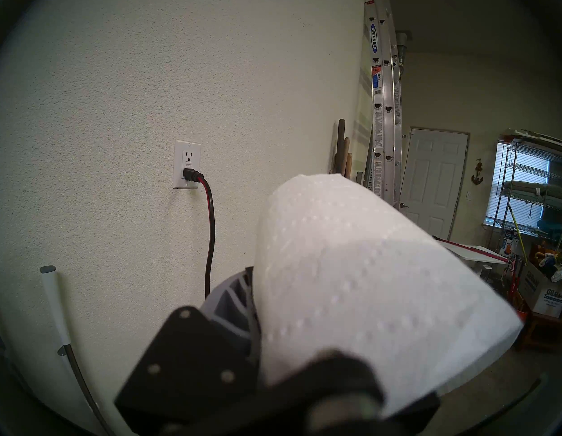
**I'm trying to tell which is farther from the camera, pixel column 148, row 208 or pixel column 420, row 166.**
Pixel column 420, row 166.

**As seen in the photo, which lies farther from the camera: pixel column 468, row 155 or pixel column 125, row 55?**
Pixel column 468, row 155.

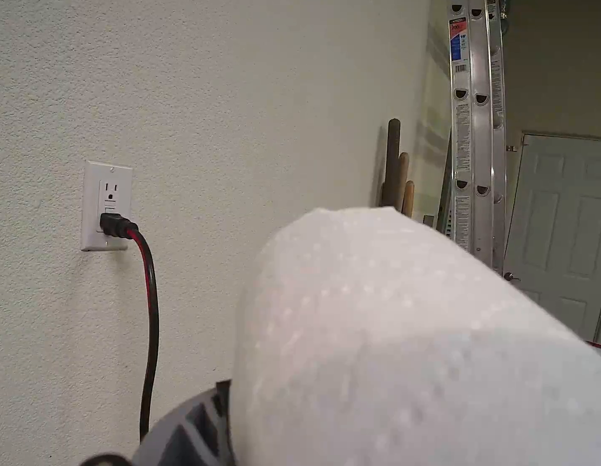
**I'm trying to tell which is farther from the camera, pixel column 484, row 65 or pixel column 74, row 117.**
Pixel column 484, row 65.

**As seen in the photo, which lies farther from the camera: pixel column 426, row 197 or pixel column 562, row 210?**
Pixel column 562, row 210.

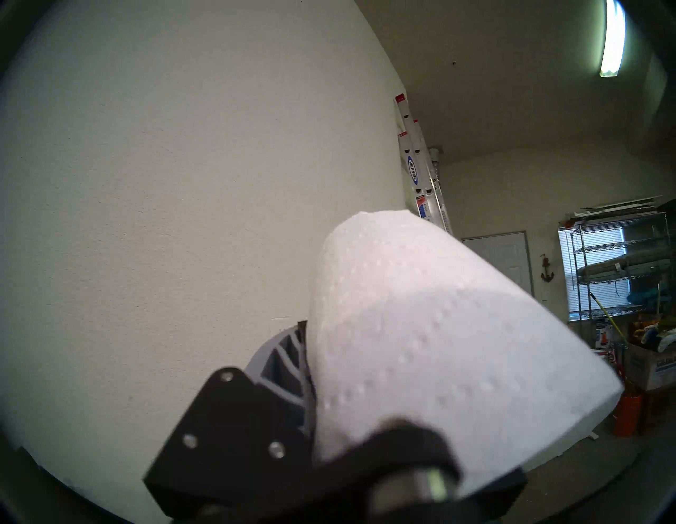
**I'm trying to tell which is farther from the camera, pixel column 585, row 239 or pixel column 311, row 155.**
Pixel column 585, row 239.

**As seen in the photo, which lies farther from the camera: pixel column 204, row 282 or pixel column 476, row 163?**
Pixel column 476, row 163.

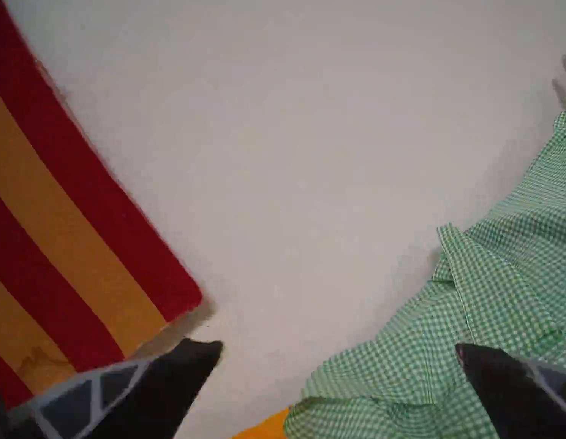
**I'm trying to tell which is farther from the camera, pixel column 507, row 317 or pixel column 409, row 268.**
Pixel column 409, row 268.

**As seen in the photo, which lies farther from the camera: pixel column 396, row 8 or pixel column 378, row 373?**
Pixel column 396, row 8.

